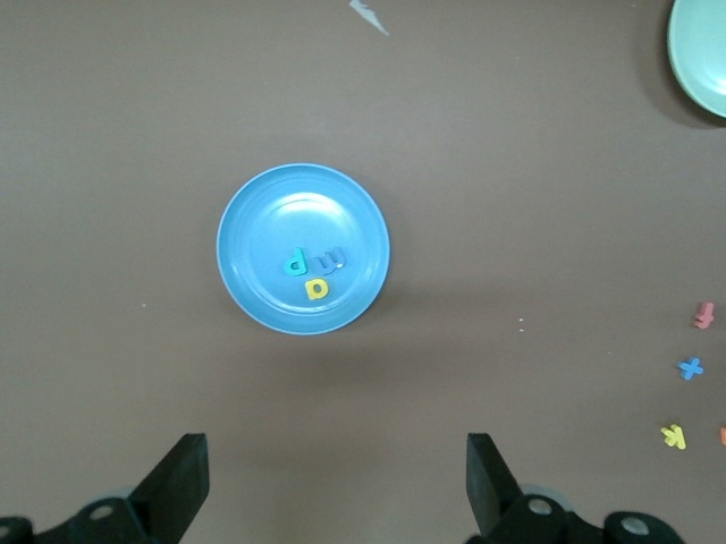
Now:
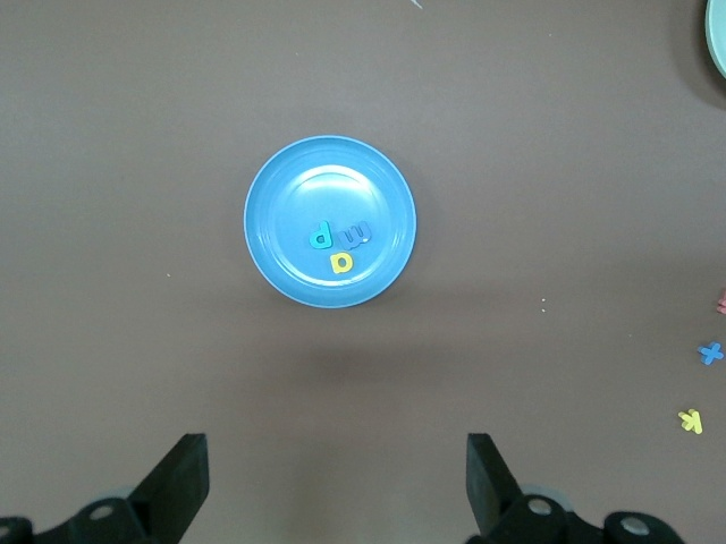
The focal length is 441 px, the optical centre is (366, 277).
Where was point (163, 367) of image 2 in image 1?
[142, 398]
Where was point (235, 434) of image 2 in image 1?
[216, 463]
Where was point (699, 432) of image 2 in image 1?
[682, 447]
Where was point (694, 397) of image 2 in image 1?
[676, 412]
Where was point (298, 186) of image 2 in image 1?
[271, 214]
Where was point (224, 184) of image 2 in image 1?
[197, 213]
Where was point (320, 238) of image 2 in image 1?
[294, 265]
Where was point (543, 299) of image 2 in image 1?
[521, 319]
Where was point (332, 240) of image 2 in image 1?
[307, 267]
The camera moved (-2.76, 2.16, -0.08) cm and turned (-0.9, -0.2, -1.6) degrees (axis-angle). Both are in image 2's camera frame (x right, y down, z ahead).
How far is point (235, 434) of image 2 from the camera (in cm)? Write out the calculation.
Match in image 1: (216, 463)
Lens distortion: small
Corrected for the turn = (216, 463) rotated by (0.9, 0.2, 1.6) degrees = (214, 450)
Parallax in x = 214 − 235 = -21 px
Pixels from centre = 214 − 366 = -152 px
Depth = (focal length × move right − pixels from centre × move ahead) / parallax = (441 × (-2.76) − (-152) × (-0.08)) / (-21) = (-1217.16 − 12.16) / (-21) = -1229.32 / (-21) = 58.5 cm
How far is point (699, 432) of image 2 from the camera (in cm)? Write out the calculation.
Match in image 1: (682, 447)
Lens distortion: small
Corrected for the turn = (682, 447) rotated by (0.9, 0.2, 1.6) degrees = (678, 448)
Parallax in x = 678 − 699 = -21 px
Pixels from centre = 678 − 366 = 312 px
Depth = (focal length × move right − pixels from centre × move ahead) / parallax = (441 × (-2.76) − 312 × (-0.08)) / (-21) = (-1217.16 − (-24.96)) / (-21) = -1192.2 / (-21) = 56.8 cm
